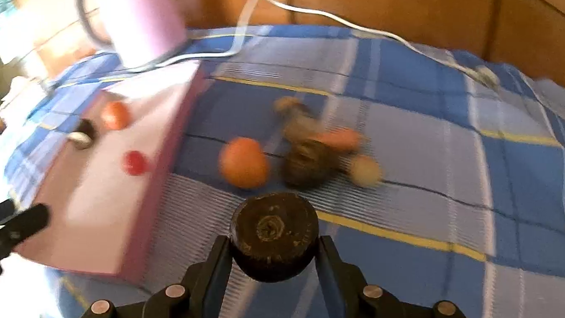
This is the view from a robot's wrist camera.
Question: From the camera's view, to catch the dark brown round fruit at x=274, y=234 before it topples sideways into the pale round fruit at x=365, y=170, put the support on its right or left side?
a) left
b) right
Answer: b)

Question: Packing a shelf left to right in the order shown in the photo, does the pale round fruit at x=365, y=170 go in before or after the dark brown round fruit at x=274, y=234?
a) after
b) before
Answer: a)

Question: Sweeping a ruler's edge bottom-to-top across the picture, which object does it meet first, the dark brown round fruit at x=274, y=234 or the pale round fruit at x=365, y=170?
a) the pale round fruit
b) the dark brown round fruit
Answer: b)

